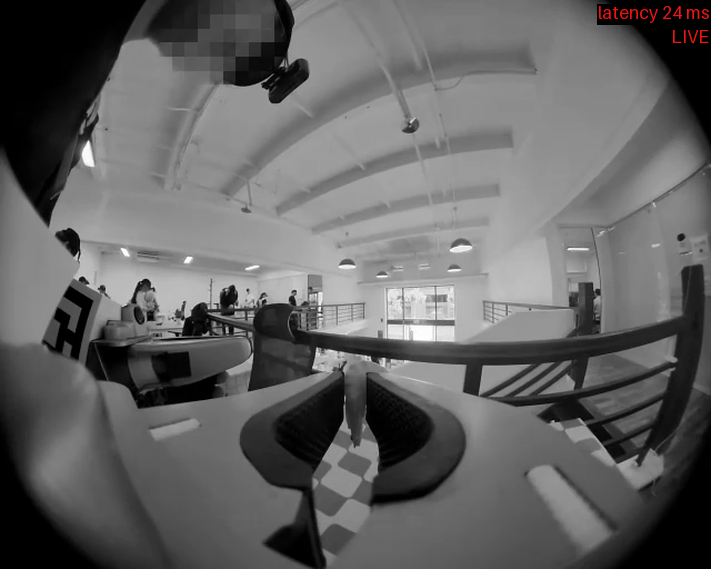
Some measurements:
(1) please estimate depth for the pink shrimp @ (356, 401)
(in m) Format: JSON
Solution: {"estimate_m": 0.10}
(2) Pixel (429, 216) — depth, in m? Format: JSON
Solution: {"estimate_m": 4.28}
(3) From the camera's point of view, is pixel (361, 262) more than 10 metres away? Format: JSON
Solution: {"estimate": false}
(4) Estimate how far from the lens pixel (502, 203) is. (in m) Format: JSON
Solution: {"estimate_m": 2.93}
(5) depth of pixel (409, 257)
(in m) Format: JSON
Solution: {"estimate_m": 5.63}
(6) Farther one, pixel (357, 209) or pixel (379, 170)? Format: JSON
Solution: {"estimate": "pixel (357, 209)"}
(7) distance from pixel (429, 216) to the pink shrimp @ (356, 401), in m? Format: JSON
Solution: {"estimate_m": 5.13}
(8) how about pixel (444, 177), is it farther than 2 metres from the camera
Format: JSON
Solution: {"estimate": true}
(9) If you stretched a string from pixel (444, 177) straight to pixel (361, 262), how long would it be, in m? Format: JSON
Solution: {"estimate_m": 4.07}
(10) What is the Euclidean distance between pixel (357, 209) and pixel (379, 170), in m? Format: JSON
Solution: {"estimate_m": 1.70}
